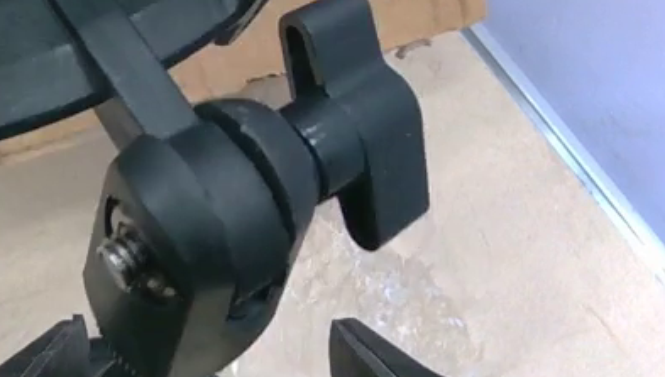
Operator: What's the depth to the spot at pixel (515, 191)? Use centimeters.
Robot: Approximately 39.0 centimeters.
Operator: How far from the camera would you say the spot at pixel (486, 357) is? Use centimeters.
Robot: That's 34.2 centimeters.
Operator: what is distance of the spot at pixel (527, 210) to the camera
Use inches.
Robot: It's about 15.2 inches away.
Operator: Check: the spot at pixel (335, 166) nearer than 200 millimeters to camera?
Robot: yes
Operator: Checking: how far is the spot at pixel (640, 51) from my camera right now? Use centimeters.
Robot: The depth is 40.8 centimeters.
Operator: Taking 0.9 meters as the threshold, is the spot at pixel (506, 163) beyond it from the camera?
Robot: no
